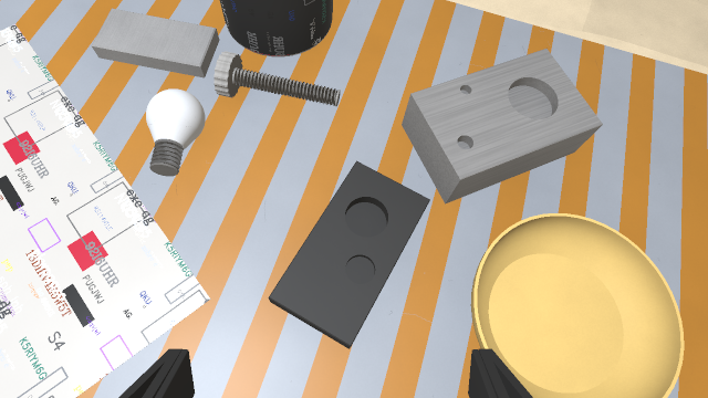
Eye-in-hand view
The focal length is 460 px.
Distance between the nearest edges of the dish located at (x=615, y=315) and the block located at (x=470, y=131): 3 centimetres
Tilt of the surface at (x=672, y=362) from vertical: 8°
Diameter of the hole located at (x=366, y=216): 2 centimetres
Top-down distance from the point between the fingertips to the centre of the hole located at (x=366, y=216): 8 centimetres
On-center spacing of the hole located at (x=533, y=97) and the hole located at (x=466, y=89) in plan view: 4 centimetres
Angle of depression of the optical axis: 66°
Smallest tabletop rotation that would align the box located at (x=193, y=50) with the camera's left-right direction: 10°
